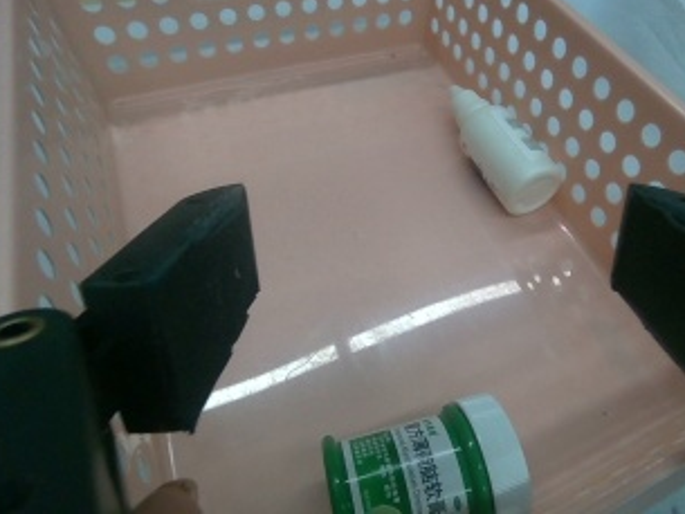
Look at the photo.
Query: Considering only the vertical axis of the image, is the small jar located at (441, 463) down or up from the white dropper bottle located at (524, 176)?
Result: down
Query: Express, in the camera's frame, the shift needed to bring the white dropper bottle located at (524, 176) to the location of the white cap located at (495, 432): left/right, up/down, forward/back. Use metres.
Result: left: 0.026 m; down: 0.086 m; back: 0.076 m
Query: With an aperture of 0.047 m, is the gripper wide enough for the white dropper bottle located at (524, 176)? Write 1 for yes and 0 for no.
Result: 1
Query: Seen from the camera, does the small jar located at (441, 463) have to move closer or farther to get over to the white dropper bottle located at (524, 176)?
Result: farther
